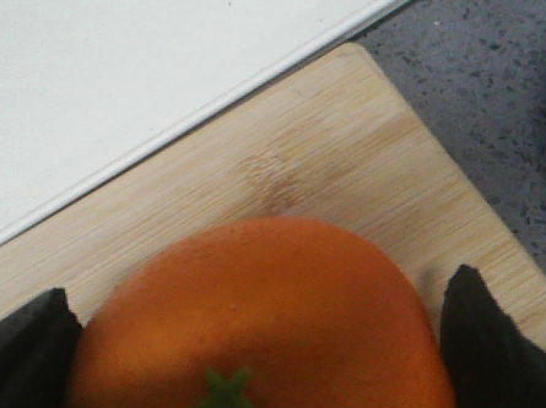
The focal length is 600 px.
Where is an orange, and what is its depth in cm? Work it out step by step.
Position in the image: (287, 311)
Opposite edges: (73, 373), (446, 373)
Apparent size = 446 - 73 = 373 px
True size: about 6.3 cm
Depth = focal length * true size / apparent size = 600 * 6.3 / 373 = 10.1 cm
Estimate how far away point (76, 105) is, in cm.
18.6
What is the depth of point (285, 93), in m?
0.167
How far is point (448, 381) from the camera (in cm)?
10.7
